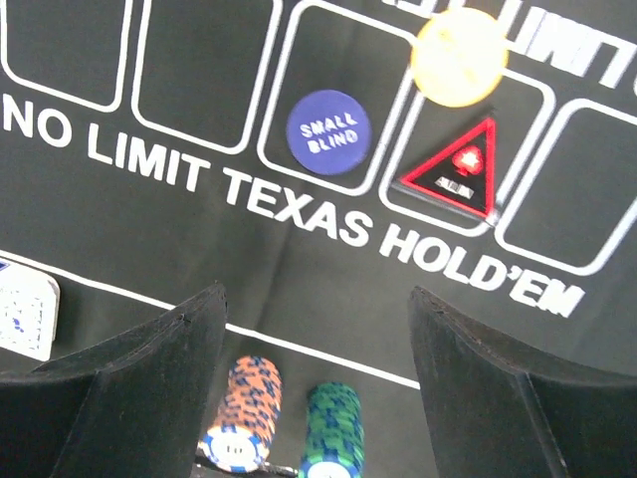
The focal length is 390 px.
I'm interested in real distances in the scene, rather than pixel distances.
spatial distance the spot at pixel (311, 222) to the spot at pixel (118, 189)	12.8 centimetres
spatial distance the spot at pixel (185, 336) to the spot at pixel (553, 267)	24.0 centimetres
spatial distance the spot at pixel (69, 365) to the spot at pixel (355, 219)	19.3 centimetres
depth order the spot at pixel (355, 219) vs the spot at pixel (185, 336) - farther	the spot at pixel (355, 219)
